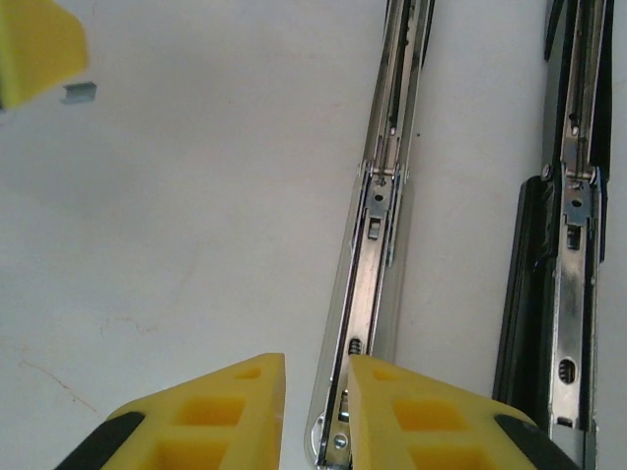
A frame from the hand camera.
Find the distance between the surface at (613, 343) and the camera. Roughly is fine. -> about 17 cm
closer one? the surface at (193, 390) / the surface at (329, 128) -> the surface at (193, 390)
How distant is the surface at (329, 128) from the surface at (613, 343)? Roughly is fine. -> about 18 cm
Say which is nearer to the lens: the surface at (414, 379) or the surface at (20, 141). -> the surface at (414, 379)
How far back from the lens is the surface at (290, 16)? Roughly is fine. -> about 27 cm
